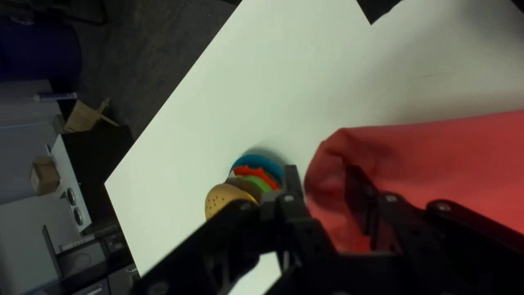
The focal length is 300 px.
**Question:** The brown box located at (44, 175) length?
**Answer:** 29.2 centimeters.

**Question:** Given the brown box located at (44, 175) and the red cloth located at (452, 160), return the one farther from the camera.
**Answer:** The brown box lies farther out.

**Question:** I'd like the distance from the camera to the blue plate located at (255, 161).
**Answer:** The depth is 30.5 centimeters.

